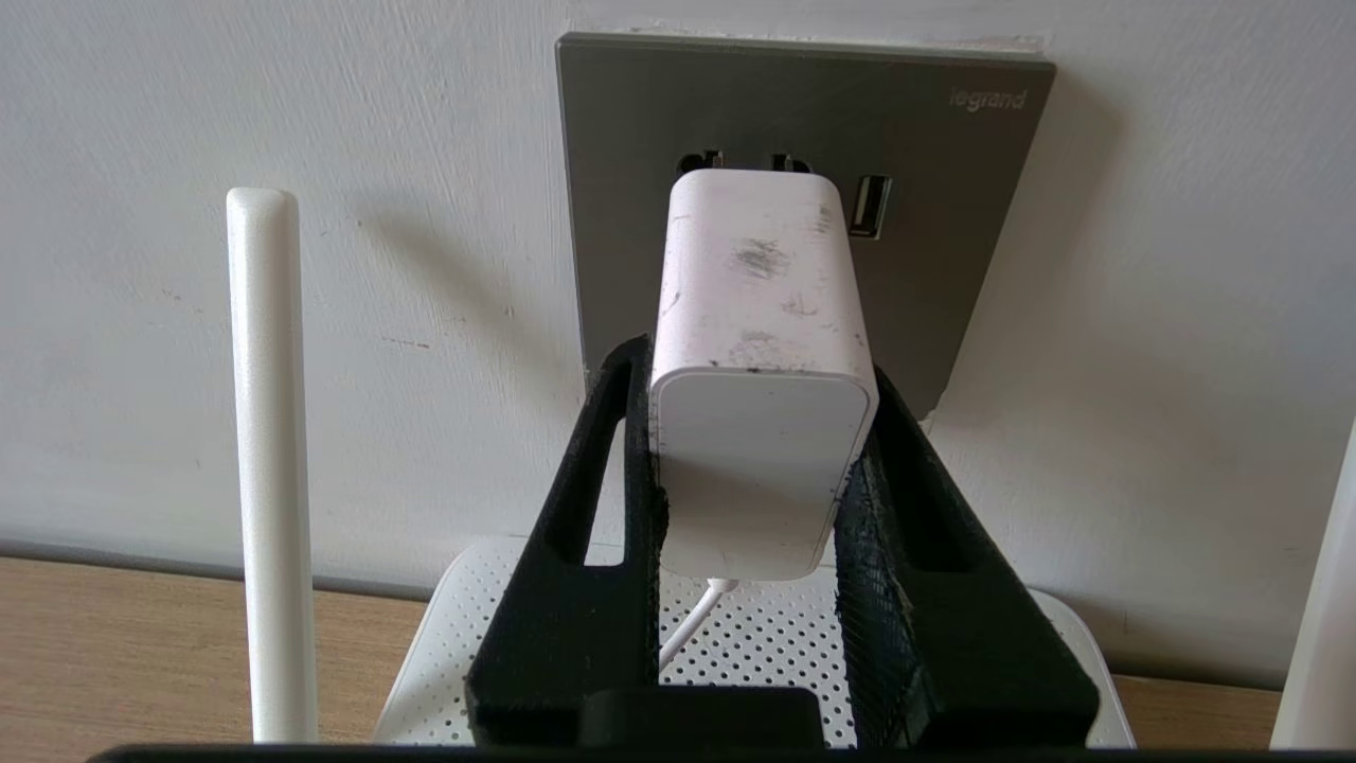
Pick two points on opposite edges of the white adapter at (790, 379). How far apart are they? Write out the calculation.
Actual size ~ 2.9 cm
Endpoints: (648, 384), (874, 377)
Size in the image = sqrt((874 - 648)**2 + (384 - 377)**2) = 226 px
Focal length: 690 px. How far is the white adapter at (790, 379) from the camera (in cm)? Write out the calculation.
Distance = focal length * actual size / size in the image = 690 * 2.9 / 226 = 8.9 cm
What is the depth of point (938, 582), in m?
0.076
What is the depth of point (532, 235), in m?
0.149
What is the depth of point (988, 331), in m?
0.145
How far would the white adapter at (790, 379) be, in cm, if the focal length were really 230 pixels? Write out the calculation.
Distance = focal length * actual size / size in the image = 230 * 2.9 / 226 = 3.0 cm
